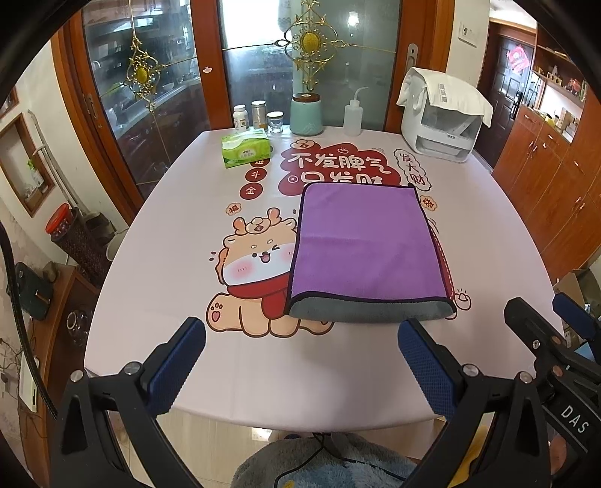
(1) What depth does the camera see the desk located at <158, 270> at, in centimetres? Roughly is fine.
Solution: 40 cm
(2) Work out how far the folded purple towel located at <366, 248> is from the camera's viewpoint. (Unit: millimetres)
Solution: 425 mm
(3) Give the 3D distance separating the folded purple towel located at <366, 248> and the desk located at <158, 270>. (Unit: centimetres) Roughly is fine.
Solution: 41 cm
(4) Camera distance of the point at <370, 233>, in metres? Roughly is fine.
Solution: 0.45 m
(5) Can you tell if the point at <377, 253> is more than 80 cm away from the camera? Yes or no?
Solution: No
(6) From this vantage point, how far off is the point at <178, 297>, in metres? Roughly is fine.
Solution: 0.37 m
